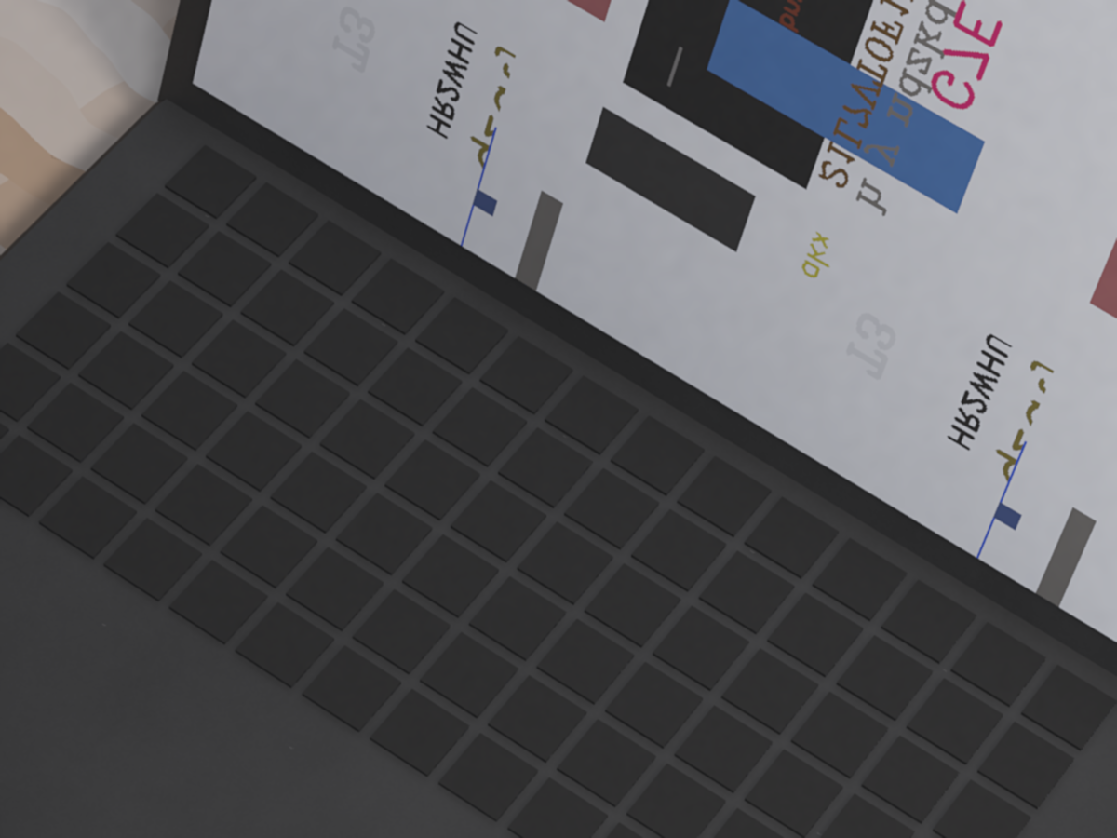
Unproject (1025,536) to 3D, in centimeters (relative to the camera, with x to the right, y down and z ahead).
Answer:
(10.7, 2.7, 95.0)

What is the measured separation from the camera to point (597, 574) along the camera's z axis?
0.960 metres

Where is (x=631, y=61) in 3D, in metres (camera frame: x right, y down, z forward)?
(0.017, -0.082, 0.949)

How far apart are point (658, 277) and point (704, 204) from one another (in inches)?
1.00

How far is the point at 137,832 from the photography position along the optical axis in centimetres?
91.5

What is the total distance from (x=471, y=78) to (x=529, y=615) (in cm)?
12.8

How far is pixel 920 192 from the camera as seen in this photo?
0.922m

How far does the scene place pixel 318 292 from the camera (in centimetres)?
100.1

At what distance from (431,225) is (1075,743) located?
7.89 inches

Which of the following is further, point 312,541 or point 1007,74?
point 312,541

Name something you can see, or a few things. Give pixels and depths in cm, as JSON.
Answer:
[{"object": "laptop", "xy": [573, 429], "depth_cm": 98.3}]

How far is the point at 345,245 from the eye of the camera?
1010 mm

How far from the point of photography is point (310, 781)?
92.5 cm

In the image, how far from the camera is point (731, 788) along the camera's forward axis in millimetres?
930

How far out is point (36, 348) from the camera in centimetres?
98.7

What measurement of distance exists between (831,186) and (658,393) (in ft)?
0.267

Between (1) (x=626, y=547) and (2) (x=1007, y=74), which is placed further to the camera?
(1) (x=626, y=547)
